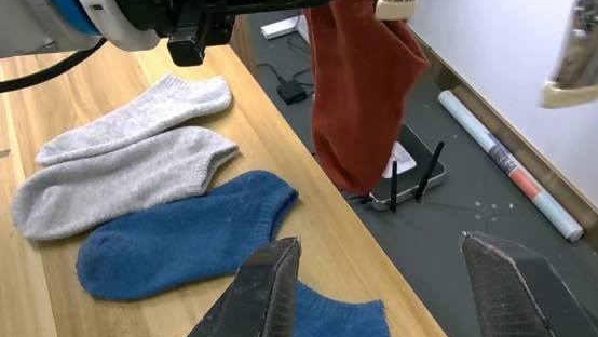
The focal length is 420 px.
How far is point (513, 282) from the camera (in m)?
0.07
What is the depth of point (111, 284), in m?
0.32
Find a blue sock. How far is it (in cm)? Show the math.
Pixel: (154, 250)
Edge pixels: (80, 279), (293, 204)
Span in the image = sqrt((293 - 80)**2 + (279 - 204)**2) = 226 px
True span ~ 17.4 cm
Distance from the camera = focal length * true span / span in the image = 420 * 17.4 / 226 = 32.3 cm
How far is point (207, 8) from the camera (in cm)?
19.3
